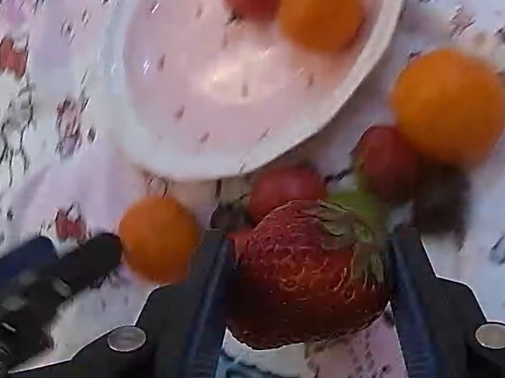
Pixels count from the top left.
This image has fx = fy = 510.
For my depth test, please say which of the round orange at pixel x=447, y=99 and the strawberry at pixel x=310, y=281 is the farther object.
the round orange
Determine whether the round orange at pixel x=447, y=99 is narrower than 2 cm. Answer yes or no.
no
